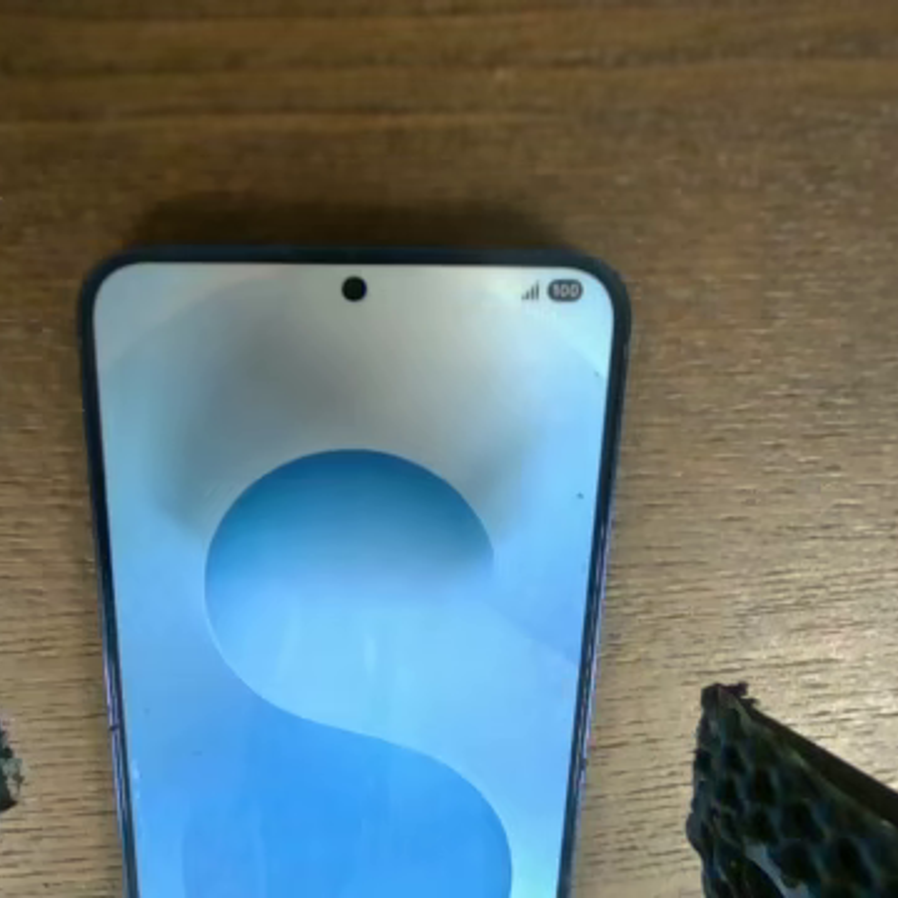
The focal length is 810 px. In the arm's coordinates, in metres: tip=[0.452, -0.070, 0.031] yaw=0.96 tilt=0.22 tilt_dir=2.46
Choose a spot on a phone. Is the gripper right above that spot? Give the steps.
Phone: pixel (352, 400)
Where the gripper would land: (355, 625)
Offset right in the image ≈ -0.001 m
Offset up in the image ≈ 0.035 m
Image right, in the arm's axes = (cos(yaw), sin(yaw)) = (cos(0.96), sin(0.96)) = (0.574, 0.819)
Image up, in the arm's axes = (-sin(yaw), cos(yaw)) = (-0.819, 0.574)
Move = offset right · image right + offset up · image up = -0.001 · (0.574, 0.819) + 0.035 · (-0.819, 0.574) = (-0.029, 0.019) m
New position = tip + move = (0.452, -0.070) + (-0.029, 0.019) = (0.423, -0.051) m
Length of the move = √((-0.029)² + 0.019²) = 0.035 m
Lined up (within 0.02 m)? 0.035 ≥ 0.02, so no
